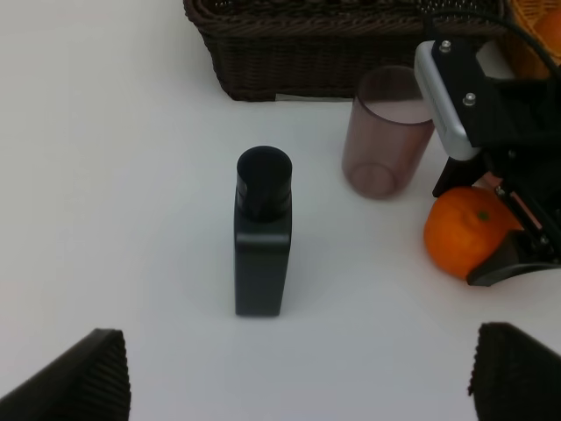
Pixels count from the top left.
Question: Can the camera see the mauve cup right now?
Answer: Yep.

Question: the depth at the spot at (128, 325), in cm?
Answer: 38.5 cm.

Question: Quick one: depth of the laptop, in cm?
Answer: Not in the image.

Question: Which one is less deep in the scene, the spot at (203, 324) or the spot at (450, 27)?
Answer: The spot at (203, 324).

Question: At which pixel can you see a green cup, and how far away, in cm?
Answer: Not found.

